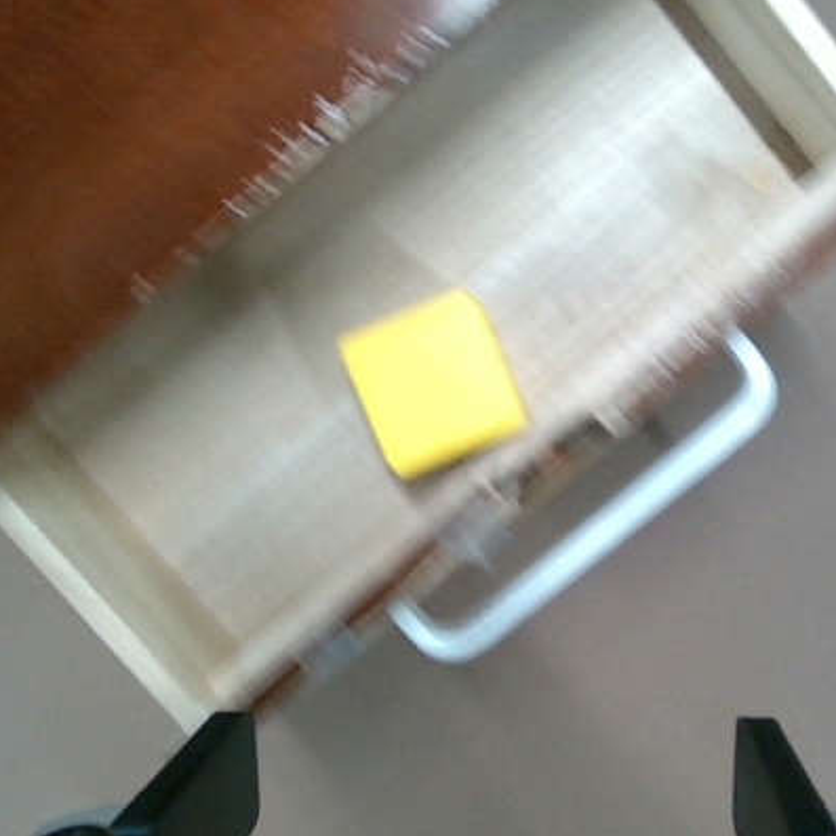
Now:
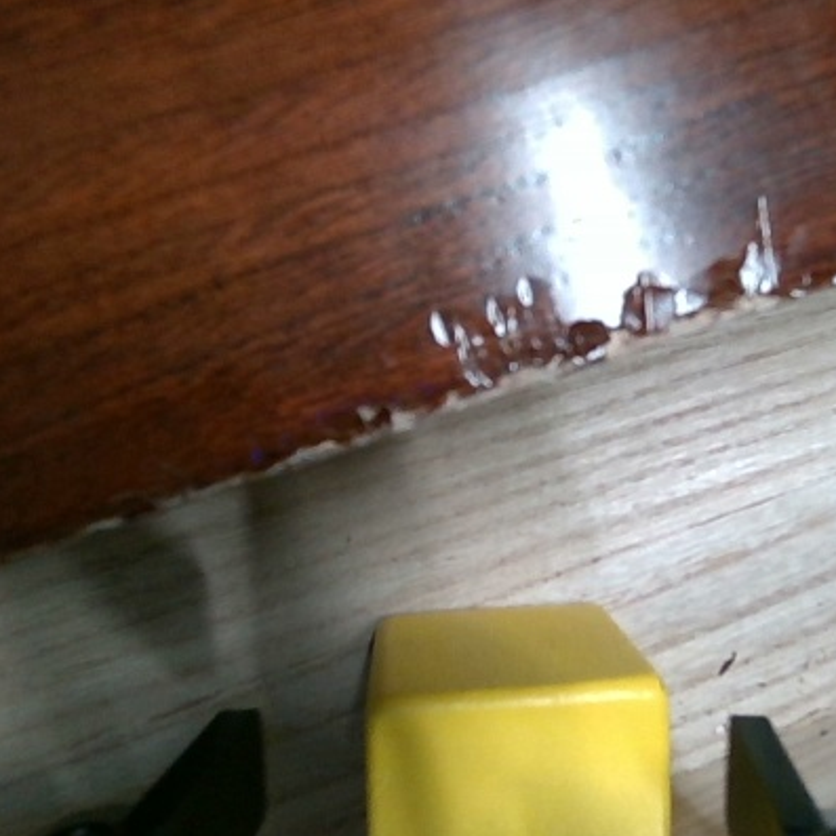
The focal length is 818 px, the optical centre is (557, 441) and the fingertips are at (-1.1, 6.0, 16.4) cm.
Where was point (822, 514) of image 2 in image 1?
[590, 213]
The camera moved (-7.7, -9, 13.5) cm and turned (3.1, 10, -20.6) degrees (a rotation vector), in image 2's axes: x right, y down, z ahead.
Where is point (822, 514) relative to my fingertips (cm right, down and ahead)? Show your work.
Same point in image 1: (590, 213)
Lens distortion: small
With the camera's turn undone = (590, 213) rotated by (-3.1, -10, 20.6) degrees = (520, 260)
Parallax in x = 520 - 822 = -302 px
Pixels from centre = 520 - 557 = -37 px
Depth = (focal length · move right - pixels from centre · move ahead) / parallax = (818 · (-7.7) - (-37) · 13.5) / (-302) = (-6298.6 - (-499.5)) / (-302) = -5799.1 / (-302) = 19.2 cm
Right of the camera = (x - centre x) · depth / focal length = (822 - 557) · 19.2 / 818 = 6.2 cm
Down from the camera = (y - centre y) · depth / focal length = (514 - 441) · 19.2 / 818 = 1.7 cm
Offset = (right, down, depth) - fingertips = (6.2, 1.7, 19.2) - (-1.1, 6.0, 16.4) = (7.3, -4.3, 2.8) cm
Between the fingers? no
